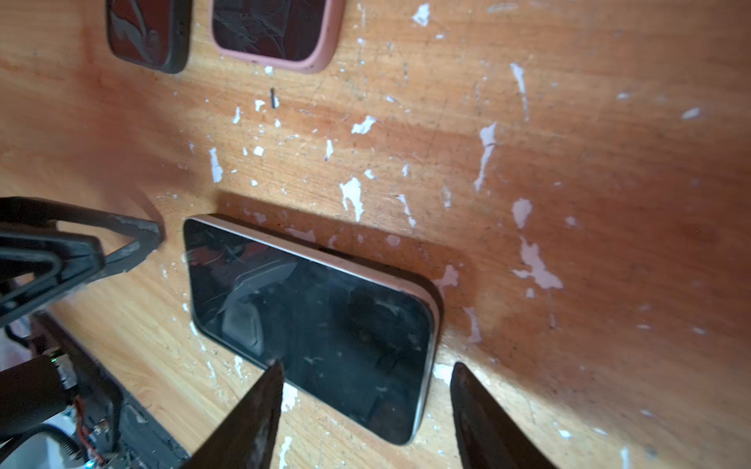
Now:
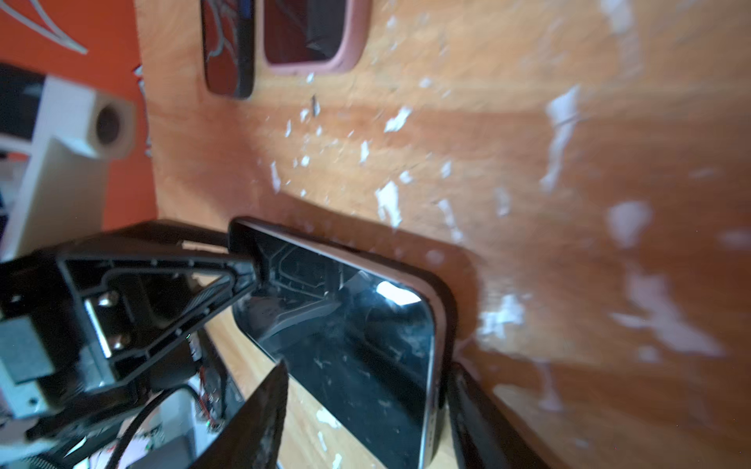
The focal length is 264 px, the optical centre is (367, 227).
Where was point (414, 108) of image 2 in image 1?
[379, 117]
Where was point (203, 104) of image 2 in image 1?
[96, 66]
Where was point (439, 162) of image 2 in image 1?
[400, 164]
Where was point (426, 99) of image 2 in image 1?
[390, 112]
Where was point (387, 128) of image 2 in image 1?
[354, 131]
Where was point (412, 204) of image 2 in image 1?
[374, 197]
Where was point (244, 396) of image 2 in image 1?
[153, 415]
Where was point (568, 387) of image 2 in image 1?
[486, 323]
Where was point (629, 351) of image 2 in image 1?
[520, 292]
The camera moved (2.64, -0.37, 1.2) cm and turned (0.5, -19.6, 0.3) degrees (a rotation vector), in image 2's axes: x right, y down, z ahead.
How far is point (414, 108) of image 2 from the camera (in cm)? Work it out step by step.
Match in image 1: (379, 117)
Lens distortion: small
With the camera's turn undone = (379, 117) rotated by (-0.5, 19.6, -0.3) degrees = (474, 111)
Shift in x = 474 - 414 = 60 px
Pixels from centre = 474 - 367 = 107 px
Depth = (focal length * move right - pixels from centre * move ahead) / shift = (264 * 2.64 - 107 * 1.2) / 60 = (696.96 - 128.4) / 60 = 568.56 / 60 = 9.5 cm
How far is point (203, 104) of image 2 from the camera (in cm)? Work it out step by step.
Match in image 1: (96, 66)
Lens distortion: small, but non-square pixels can throw off triangulation
Depth by eye ≈ 25.3 cm
